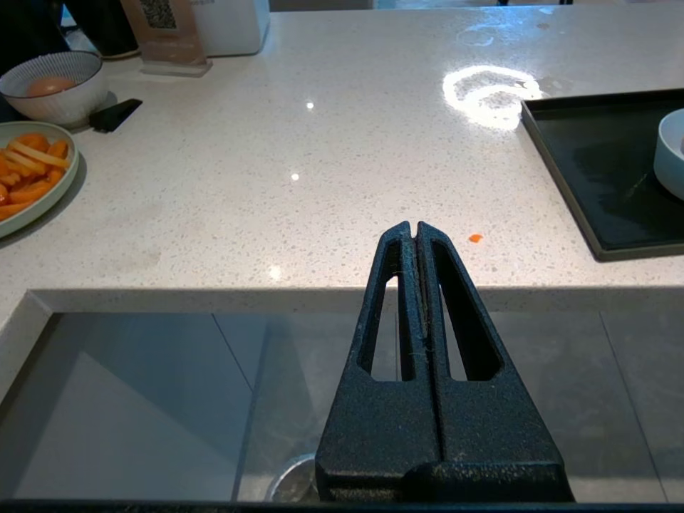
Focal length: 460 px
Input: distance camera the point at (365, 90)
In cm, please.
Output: 62.7 cm
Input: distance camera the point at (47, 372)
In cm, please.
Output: 47.7 cm
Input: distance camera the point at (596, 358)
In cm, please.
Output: 120.4 cm
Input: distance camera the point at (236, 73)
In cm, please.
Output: 68.1 cm
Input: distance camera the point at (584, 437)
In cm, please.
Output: 107.5 cm
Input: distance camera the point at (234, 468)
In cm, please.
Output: 97.4 cm
